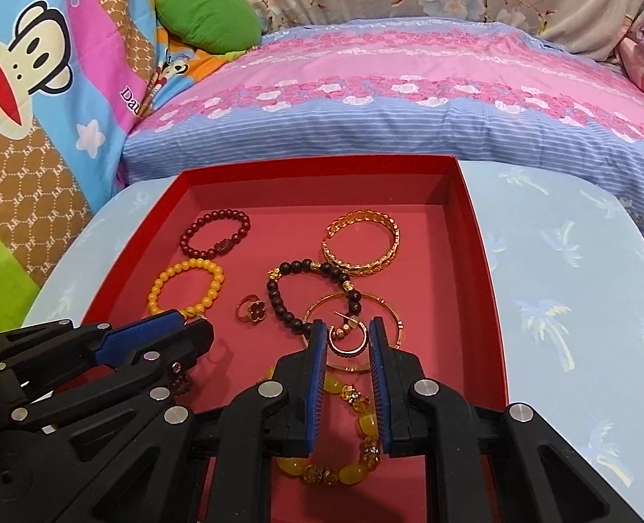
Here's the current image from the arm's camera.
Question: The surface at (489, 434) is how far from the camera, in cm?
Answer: About 6.2cm

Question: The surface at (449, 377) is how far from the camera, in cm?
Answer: About 14.9cm

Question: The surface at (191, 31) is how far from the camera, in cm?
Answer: About 58.7cm

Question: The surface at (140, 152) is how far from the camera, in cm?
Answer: About 40.5cm

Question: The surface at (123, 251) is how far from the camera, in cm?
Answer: About 19.6cm

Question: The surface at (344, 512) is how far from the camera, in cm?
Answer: About 11.3cm

